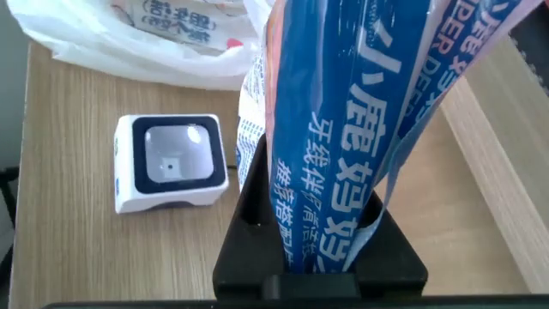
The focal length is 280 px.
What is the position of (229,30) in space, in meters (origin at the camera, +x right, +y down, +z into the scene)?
(-0.071, -0.202, 0.460)

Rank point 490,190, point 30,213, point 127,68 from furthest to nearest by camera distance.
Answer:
1. point 127,68
2. point 30,213
3. point 490,190

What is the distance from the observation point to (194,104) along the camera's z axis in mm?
393

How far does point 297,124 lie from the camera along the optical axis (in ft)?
0.18

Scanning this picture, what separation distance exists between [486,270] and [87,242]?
43.7 cm

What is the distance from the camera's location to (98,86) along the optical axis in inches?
13.39

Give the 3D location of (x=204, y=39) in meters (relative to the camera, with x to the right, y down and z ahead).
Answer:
(-0.108, -0.179, 0.442)

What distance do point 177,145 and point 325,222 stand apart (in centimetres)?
25.8

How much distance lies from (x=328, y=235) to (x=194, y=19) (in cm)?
46.9

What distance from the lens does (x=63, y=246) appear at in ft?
0.87

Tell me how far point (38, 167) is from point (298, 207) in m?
0.33

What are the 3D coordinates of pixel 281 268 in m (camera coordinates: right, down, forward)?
(0.002, 0.027, 0.066)

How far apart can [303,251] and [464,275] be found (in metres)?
0.38

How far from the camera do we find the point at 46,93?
31.1 cm

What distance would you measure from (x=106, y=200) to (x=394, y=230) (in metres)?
0.31

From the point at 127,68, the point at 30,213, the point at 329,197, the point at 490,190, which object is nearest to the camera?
the point at 329,197

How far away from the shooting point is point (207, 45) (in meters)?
0.44

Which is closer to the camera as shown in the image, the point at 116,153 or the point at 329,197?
the point at 329,197

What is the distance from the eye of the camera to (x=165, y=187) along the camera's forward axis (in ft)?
0.90

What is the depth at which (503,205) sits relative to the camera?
0.658 ft

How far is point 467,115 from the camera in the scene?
0.22 m

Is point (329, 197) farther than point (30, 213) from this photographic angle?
No

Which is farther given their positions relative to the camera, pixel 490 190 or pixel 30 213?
pixel 30 213
